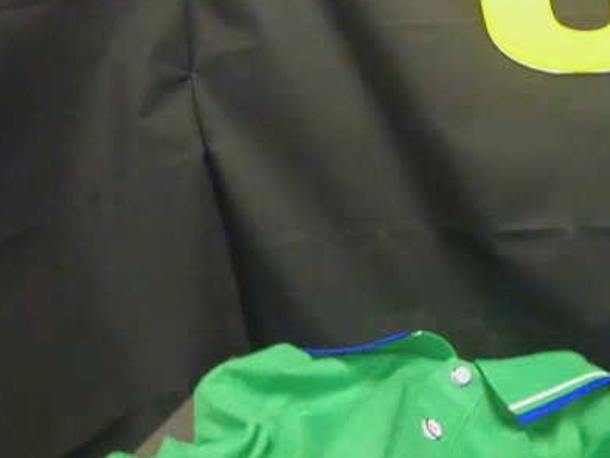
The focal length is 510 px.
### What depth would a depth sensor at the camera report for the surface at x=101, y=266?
72.9 cm

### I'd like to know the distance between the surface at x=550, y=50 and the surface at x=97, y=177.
72.3 cm

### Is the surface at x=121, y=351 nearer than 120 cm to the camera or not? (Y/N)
Y

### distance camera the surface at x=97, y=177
71.7 cm

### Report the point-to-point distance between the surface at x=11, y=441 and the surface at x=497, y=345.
85.5 cm

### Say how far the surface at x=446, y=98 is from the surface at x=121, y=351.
68.7 cm

